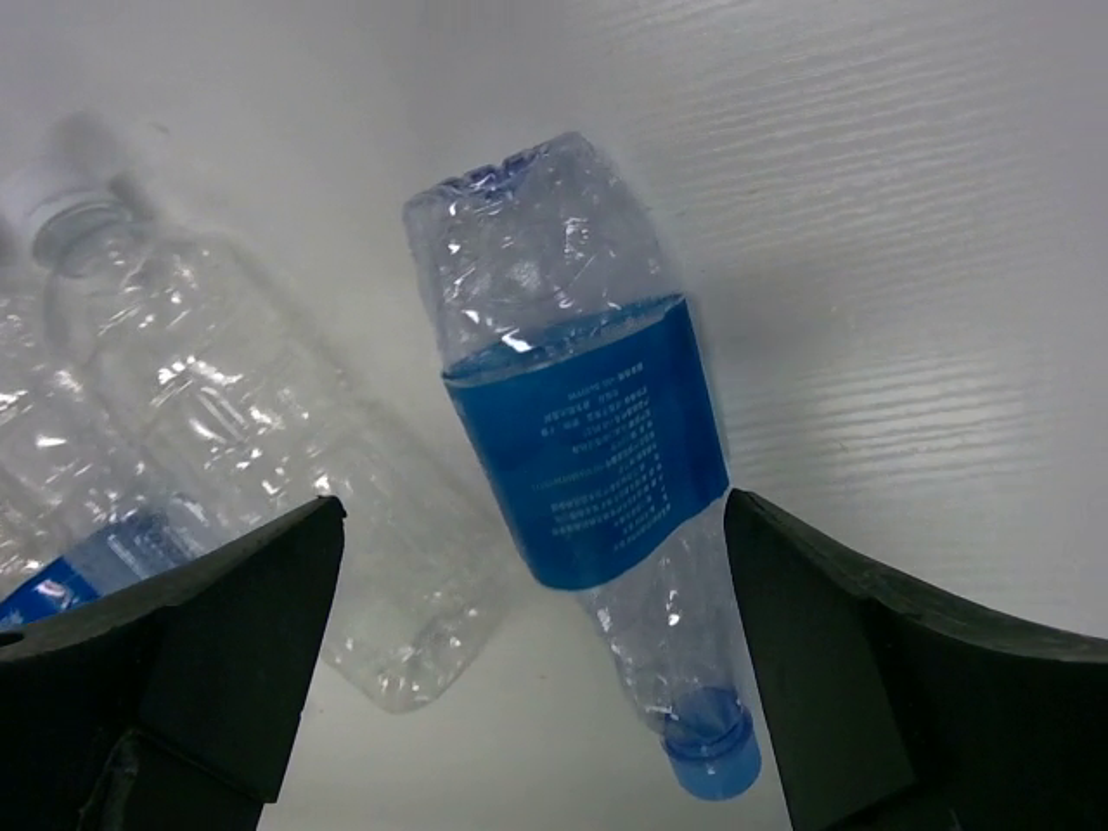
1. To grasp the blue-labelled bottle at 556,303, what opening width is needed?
6.4 cm
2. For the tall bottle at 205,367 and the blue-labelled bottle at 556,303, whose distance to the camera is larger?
the tall bottle
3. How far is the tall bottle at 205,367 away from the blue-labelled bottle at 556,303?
15.5 cm
